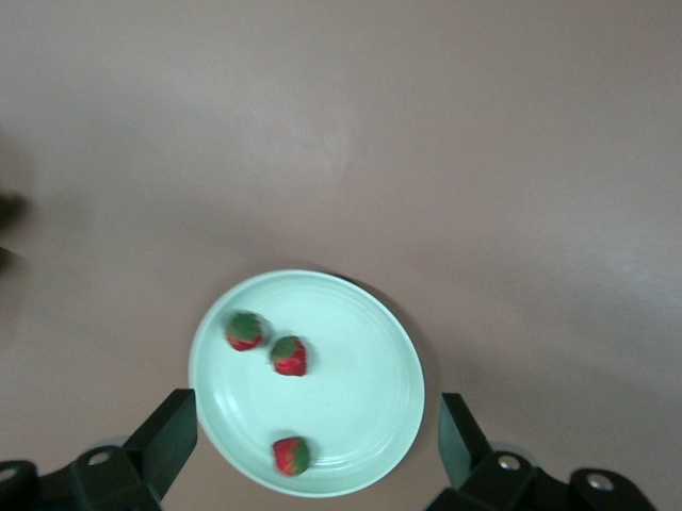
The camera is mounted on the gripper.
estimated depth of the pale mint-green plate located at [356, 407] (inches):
14.3
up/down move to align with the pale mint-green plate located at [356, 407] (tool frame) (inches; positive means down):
3.3
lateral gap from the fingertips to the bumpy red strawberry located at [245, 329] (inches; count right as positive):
-3.0
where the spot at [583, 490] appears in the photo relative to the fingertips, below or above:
below
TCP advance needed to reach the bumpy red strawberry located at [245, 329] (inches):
7.5
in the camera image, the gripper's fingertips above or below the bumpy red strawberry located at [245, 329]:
below
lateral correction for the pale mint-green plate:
right
